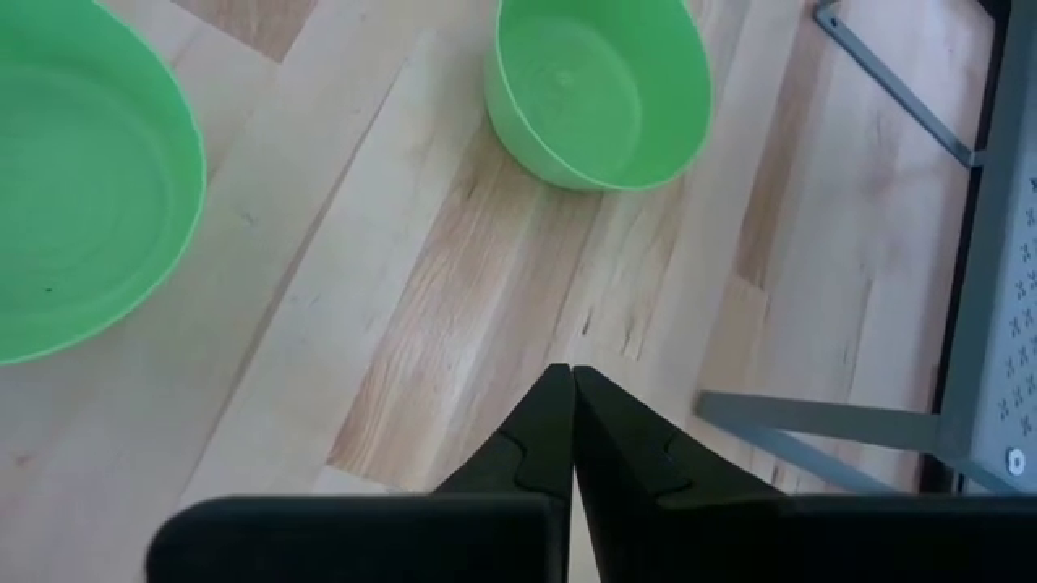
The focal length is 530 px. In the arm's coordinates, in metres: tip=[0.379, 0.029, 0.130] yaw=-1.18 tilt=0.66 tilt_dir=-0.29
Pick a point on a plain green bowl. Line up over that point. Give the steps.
Plain green bowl: pixel (102, 153)
Going straight down, the gripper lands at: (408, 376)
Offset right in the image ~ -0.119 m
Offset up in the image ~ 0.081 m
Image right, in the arm's axes = (cos(yaw), sin(yaw)) = (cos(-1.18), sin(-1.18)) = (0.381, -0.925)
Image up, in the arm's axes = (-sin(yaw), cos(yaw)) = (0.925, 0.381)
Move = offset right * image right + offset up * image up = -0.119 * (0.381, -0.925) + 0.081 * (0.925, 0.381) = (0.030, 0.141) m
New position = tip + move = (0.379, 0.029) + (0.030, 0.141) = (0.409, 0.170) m
Length of the move = sqrt(0.030**2 + 0.141**2) = 0.144 m
Lined up before moving (within 0.02 m)? 0.144 >= 0.02, so no
